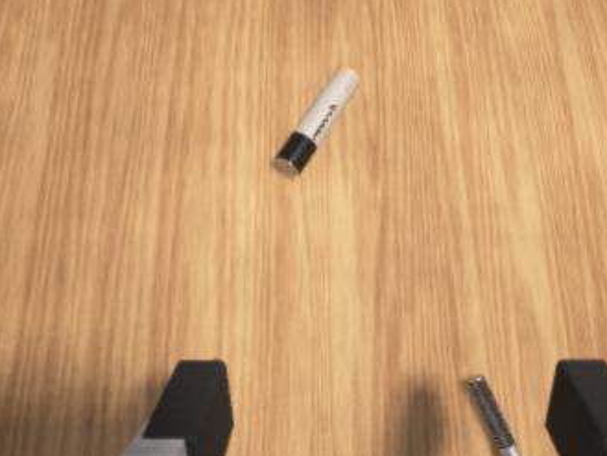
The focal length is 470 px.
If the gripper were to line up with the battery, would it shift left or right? left
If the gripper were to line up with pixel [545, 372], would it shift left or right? right
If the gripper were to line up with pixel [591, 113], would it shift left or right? right
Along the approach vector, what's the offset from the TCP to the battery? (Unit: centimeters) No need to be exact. 8
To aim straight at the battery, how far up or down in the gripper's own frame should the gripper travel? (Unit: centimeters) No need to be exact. 4 up
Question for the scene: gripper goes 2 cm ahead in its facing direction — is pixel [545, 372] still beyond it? Yes.
